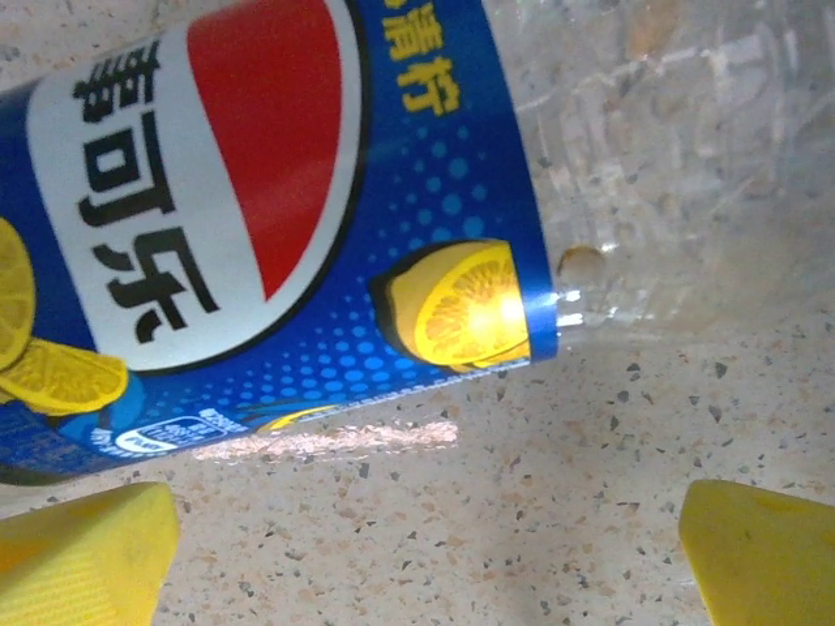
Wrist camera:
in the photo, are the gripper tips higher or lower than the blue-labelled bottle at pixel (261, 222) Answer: Lower
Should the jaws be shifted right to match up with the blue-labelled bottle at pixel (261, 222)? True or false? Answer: False
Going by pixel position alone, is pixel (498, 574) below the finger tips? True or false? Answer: True
